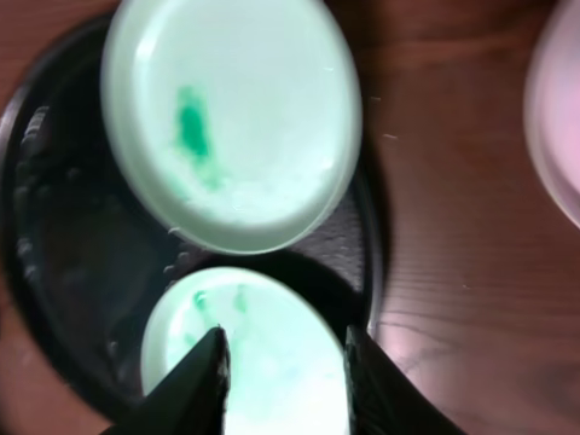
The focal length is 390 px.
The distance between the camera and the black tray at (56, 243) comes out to three hundred fifty-nine millimetres.
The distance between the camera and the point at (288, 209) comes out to two hundred sixty-three millimetres.
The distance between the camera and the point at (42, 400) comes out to four hundred twenty-four millimetres.
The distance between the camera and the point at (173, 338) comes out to three hundred twenty-three millimetres.
